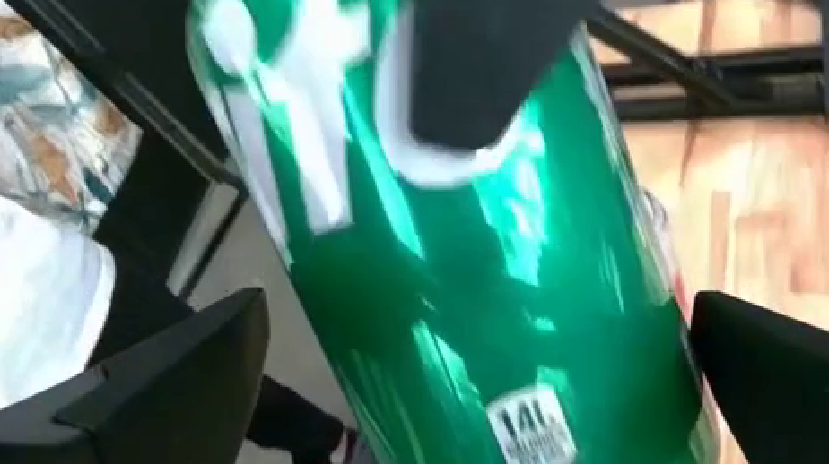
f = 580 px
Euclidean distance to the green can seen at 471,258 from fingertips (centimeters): 2.9
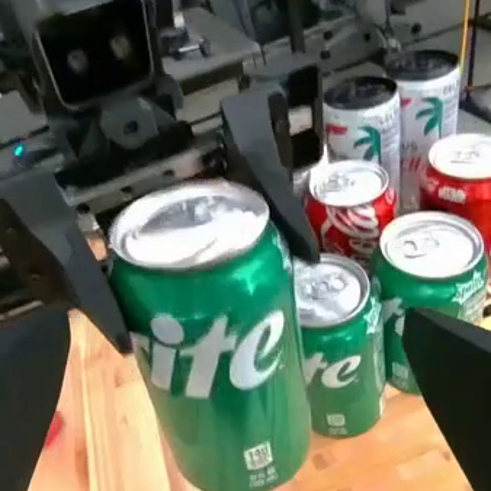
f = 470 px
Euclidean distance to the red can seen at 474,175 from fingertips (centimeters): 26.5
